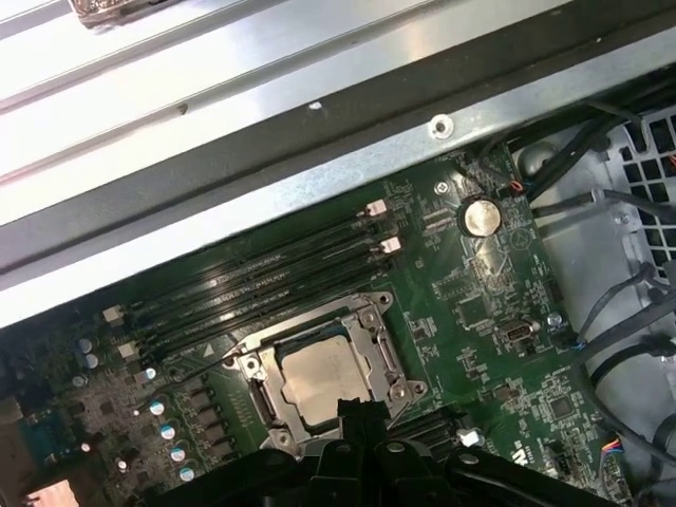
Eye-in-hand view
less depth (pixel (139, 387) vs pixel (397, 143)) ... Pixel (397, 143)
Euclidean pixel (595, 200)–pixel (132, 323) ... 0.278 meters
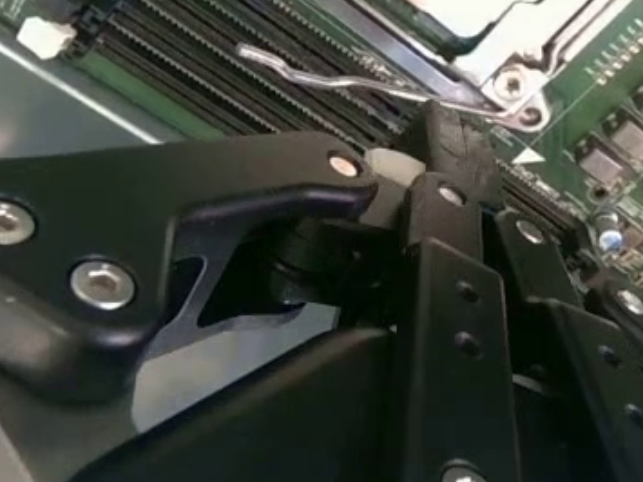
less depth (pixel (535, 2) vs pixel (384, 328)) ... Pixel (384, 328)
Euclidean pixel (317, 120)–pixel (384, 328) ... 0.107 meters
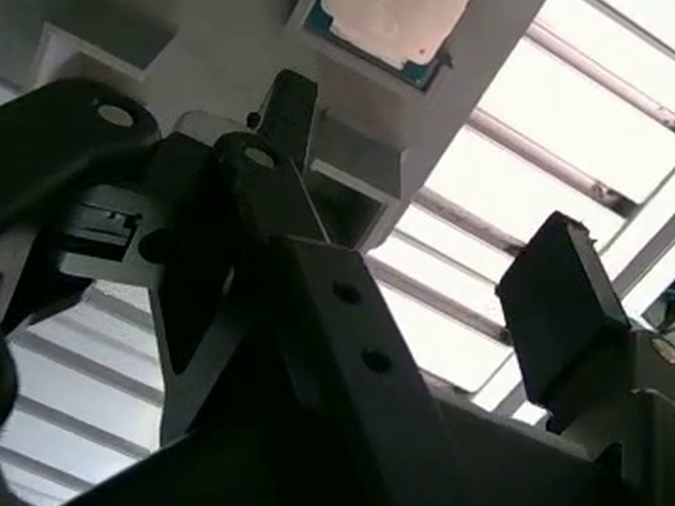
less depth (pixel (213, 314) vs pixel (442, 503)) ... Pixel (442, 503)
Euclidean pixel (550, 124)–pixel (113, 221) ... 0.218 meters
